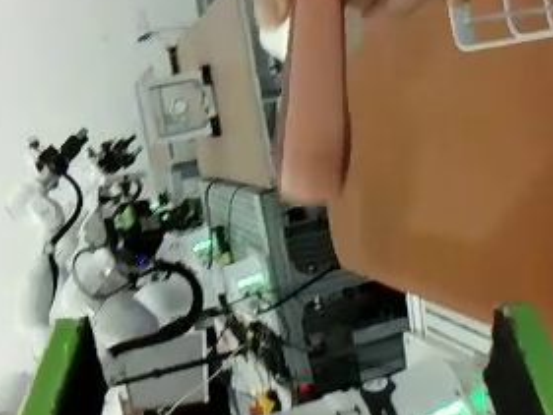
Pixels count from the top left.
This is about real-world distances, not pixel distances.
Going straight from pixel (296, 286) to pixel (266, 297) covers 0.09 m.
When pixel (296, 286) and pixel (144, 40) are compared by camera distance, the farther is pixel (144, 40).
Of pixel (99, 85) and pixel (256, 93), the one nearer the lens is pixel (256, 93).
